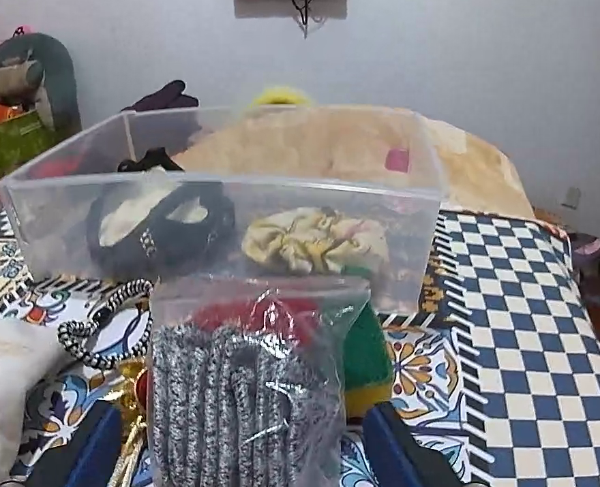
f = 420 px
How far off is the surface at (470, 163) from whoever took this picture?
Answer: Looks like 78.5 cm.
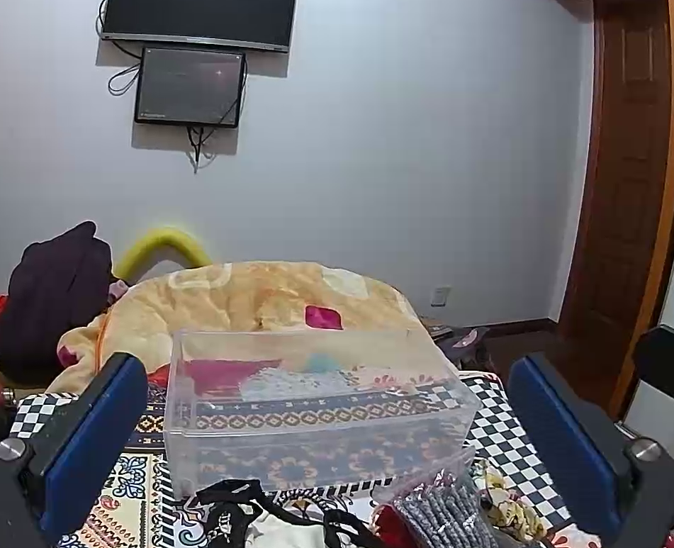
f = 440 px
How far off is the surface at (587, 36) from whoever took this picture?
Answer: Looks like 194.8 cm.
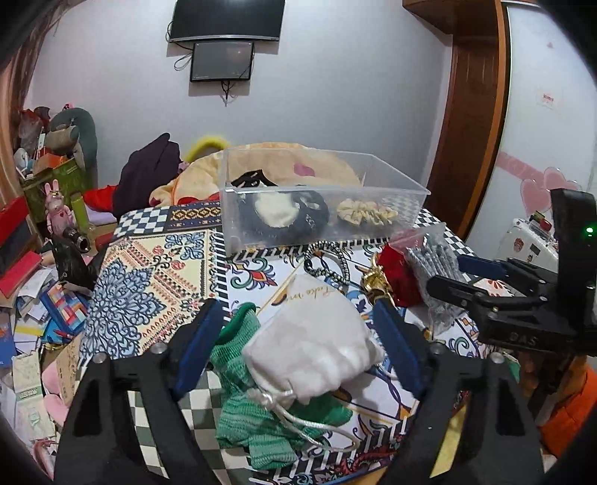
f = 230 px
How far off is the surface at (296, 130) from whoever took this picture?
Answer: Looks like 154.5 cm.
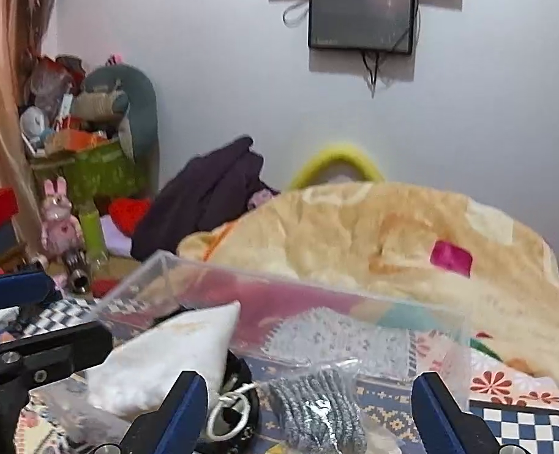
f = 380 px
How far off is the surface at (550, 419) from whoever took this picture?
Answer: Looks like 20.9 cm.
